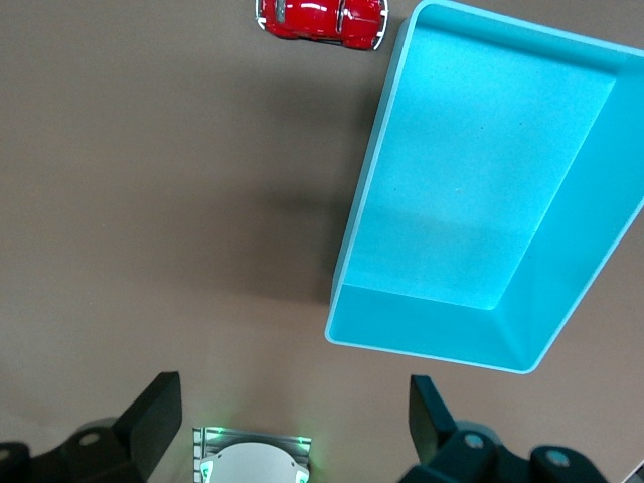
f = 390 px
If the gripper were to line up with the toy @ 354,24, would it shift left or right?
right
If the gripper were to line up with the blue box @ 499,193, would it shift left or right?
right
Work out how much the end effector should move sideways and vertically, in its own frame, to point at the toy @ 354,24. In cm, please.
3.9 to the right / 22.8 up
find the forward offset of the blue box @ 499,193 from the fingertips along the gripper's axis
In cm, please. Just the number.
27.9
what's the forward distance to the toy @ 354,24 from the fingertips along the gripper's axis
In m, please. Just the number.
0.200
